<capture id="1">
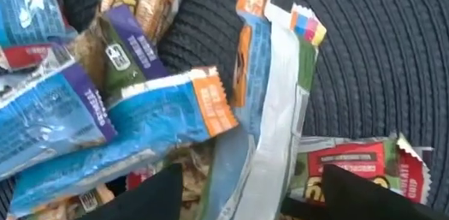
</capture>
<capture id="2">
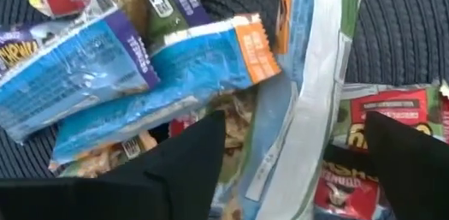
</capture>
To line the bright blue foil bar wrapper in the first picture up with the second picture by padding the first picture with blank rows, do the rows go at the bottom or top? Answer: Bottom.
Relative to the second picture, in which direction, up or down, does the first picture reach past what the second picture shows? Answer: Up.
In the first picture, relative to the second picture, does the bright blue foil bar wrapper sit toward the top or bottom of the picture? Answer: Bottom.
